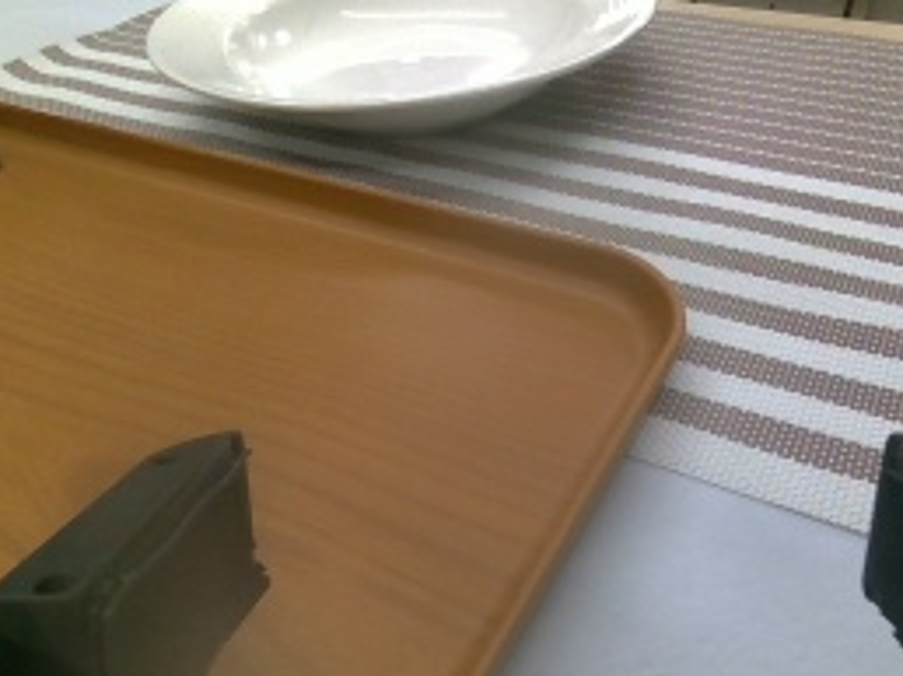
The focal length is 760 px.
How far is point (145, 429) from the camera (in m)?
0.187
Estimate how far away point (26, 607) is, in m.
0.063
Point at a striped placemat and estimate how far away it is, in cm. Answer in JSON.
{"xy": [775, 155], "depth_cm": 27.2}
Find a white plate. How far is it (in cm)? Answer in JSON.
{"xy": [362, 64], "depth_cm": 34.6}
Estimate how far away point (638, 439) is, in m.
0.182
